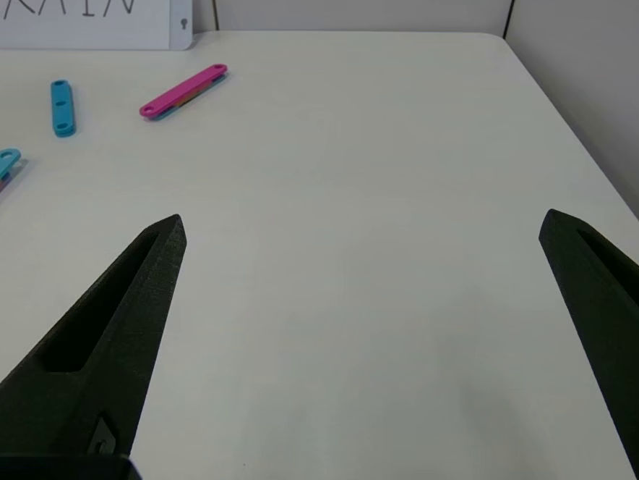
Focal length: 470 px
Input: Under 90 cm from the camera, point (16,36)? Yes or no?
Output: Yes.
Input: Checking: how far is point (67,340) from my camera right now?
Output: Somewhere near 8.7 cm.
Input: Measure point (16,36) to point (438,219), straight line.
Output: About 59.5 cm, straight-line.
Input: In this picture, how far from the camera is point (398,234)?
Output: Estimated at 34.0 cm.
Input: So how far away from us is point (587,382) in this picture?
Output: Depth: 24.9 cm.
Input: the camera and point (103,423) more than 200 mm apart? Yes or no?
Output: No.
